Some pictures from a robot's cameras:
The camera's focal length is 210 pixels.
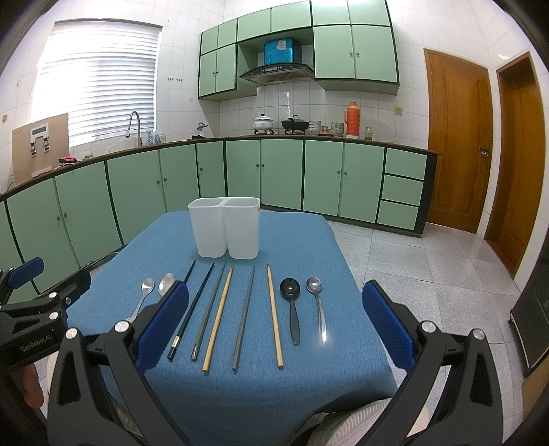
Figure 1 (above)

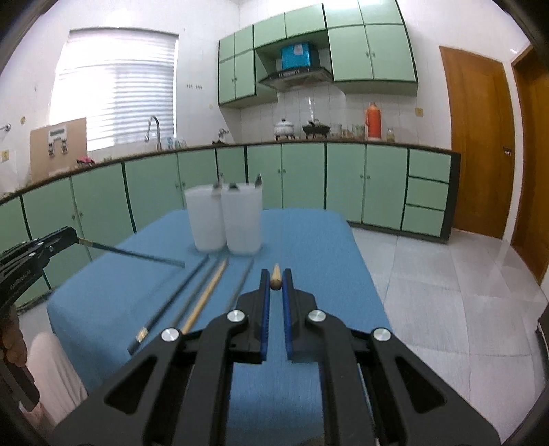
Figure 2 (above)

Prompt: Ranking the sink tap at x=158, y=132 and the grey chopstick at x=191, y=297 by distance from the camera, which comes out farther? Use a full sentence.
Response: From the camera's viewpoint, the farther of the sink tap at x=158, y=132 and the grey chopstick at x=191, y=297 is the sink tap.

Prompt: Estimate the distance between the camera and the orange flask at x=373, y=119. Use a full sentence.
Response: Relative to the camera, the orange flask at x=373, y=119 sits at a depth of 145.6 centimeters.

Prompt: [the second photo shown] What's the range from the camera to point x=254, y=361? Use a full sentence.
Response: The range from the camera to point x=254, y=361 is 6.1 centimeters.

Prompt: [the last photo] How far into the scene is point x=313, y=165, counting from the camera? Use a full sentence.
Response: Along the camera's viewing axis, point x=313, y=165 is 185.3 centimeters out.

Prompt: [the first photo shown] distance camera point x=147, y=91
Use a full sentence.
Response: Point x=147, y=91 is at a depth of 158.6 centimeters.

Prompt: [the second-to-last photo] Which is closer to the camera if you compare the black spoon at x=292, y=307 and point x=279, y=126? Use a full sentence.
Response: Between the black spoon at x=292, y=307 and point x=279, y=126, the lens is nearest to the black spoon at x=292, y=307.

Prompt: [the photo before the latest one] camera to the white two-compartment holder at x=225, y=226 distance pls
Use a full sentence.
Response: The white two-compartment holder at x=225, y=226 sits 44.1 centimeters from the camera.

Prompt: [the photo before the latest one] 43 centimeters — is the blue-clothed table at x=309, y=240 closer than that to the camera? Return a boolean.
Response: false

